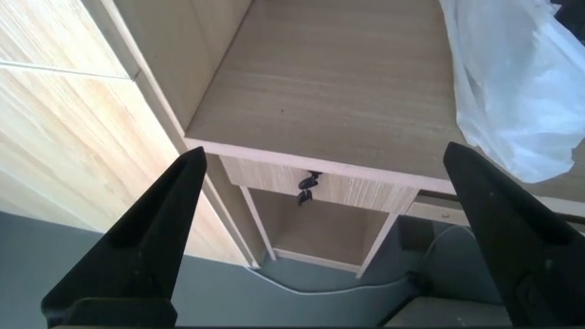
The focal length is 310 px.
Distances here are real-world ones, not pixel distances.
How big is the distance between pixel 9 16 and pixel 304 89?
32.7 cm

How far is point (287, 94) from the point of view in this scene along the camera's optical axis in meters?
0.452

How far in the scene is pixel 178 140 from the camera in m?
0.419

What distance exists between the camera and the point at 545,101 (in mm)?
289

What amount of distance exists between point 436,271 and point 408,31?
2.630 feet

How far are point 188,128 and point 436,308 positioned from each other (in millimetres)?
915

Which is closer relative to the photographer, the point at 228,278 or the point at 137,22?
the point at 137,22

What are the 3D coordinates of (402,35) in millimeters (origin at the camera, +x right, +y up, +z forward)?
(185, 217, 516)

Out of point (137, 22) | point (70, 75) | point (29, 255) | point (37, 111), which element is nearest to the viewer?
point (137, 22)

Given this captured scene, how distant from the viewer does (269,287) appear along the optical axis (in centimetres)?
99.8

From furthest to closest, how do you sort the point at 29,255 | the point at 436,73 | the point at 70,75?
1. the point at 29,255
2. the point at 436,73
3. the point at 70,75

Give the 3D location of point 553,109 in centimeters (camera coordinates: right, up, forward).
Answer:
(24.7, 5.2, 28.7)

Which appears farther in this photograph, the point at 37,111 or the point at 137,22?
the point at 37,111

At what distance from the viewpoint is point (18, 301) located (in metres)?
1.042

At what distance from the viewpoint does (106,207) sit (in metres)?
0.697

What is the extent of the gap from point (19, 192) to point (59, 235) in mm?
520

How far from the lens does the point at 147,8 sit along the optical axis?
1.009ft

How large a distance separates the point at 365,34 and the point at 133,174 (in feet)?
1.505

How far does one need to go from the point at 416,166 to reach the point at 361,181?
0.287ft

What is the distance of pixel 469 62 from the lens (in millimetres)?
390

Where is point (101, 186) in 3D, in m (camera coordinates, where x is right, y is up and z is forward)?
(-0.370, -0.043, 0.591)

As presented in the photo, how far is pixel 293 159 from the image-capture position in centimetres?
40.3

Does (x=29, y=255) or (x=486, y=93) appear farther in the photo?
(x=29, y=255)
